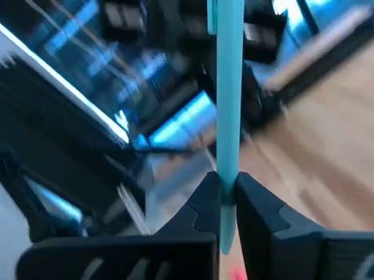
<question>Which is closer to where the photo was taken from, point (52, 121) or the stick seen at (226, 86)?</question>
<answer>Looks like the stick seen at (226, 86).</answer>
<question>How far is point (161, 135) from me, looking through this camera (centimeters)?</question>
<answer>Depth: 98.2 centimeters.</answer>
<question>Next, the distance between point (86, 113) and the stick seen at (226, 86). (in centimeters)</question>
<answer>Looks like 344.0 centimeters.</answer>
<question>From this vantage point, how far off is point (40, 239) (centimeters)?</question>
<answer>Somewhere near 67.9 centimeters.</answer>
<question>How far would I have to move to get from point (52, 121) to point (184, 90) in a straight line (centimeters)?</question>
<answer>Approximately 51.3 centimeters.</answer>
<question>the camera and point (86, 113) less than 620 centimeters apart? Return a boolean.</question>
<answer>true</answer>
